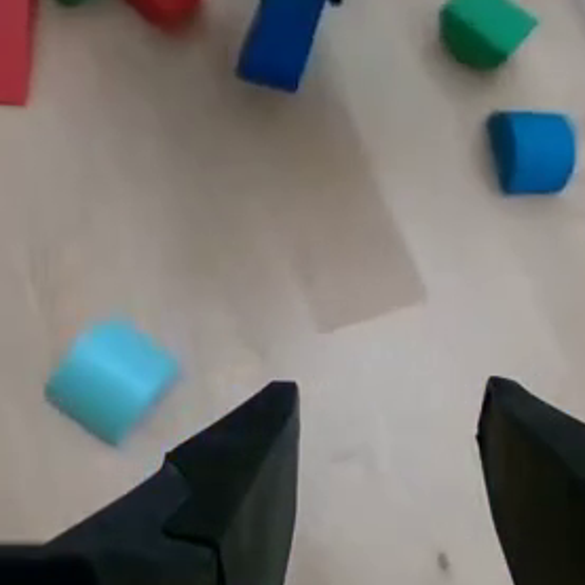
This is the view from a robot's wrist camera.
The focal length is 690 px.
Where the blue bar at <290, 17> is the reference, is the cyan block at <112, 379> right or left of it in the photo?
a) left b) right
a
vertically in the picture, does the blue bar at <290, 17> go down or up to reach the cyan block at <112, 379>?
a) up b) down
b
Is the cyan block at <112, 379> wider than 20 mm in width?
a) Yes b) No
a
